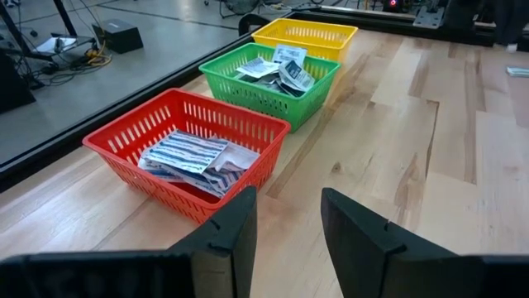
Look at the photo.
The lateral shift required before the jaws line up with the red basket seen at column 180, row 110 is 11 cm to the left.
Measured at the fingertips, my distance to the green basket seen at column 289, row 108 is 21 cm.
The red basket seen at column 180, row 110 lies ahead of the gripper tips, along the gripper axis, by 21 cm.
